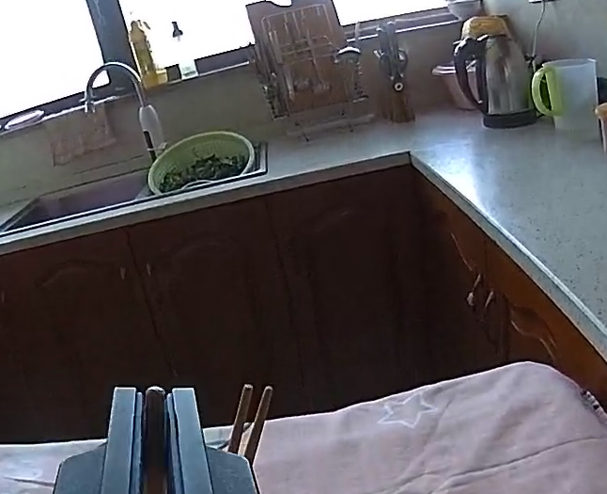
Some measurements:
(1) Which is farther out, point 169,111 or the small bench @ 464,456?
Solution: point 169,111
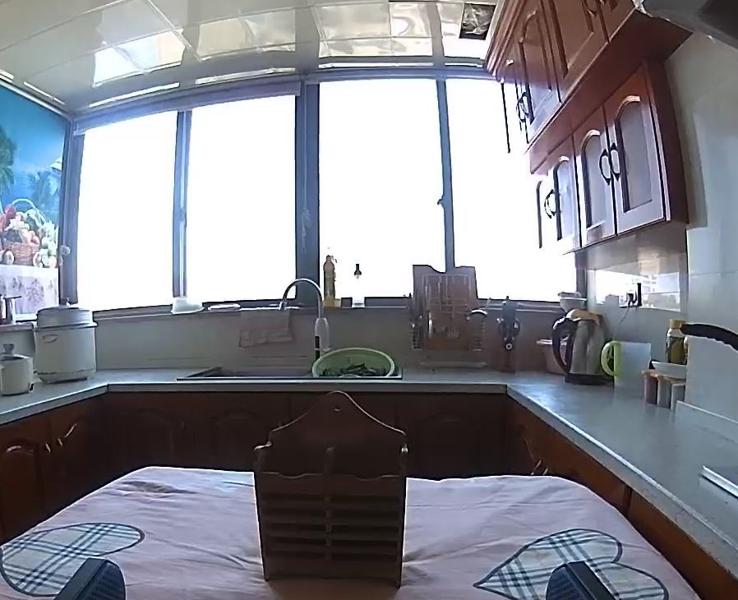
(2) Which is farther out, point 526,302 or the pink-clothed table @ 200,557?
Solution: point 526,302
